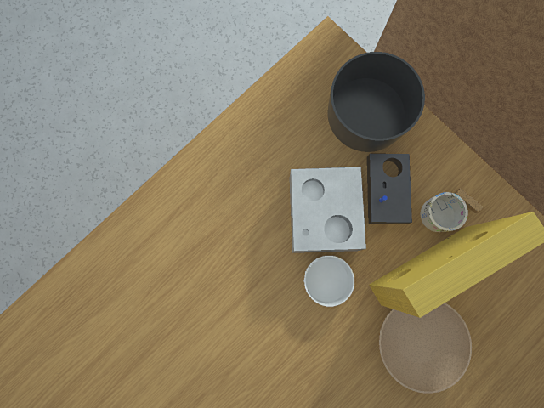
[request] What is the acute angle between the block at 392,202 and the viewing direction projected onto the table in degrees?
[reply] 3
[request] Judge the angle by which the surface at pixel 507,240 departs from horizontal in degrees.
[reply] 0
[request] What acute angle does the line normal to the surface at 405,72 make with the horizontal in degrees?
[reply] 3
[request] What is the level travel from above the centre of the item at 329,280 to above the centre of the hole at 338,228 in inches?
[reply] 3.4
